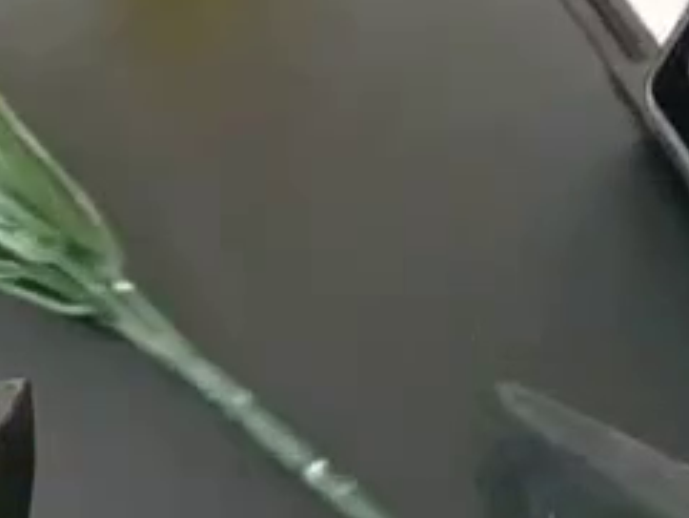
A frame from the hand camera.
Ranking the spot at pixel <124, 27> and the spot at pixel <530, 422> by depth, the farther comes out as the spot at pixel <124, 27>.
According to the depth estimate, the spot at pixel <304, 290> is 24.2 centimeters from the camera.
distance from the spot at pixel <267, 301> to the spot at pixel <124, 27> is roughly 11.2 centimeters
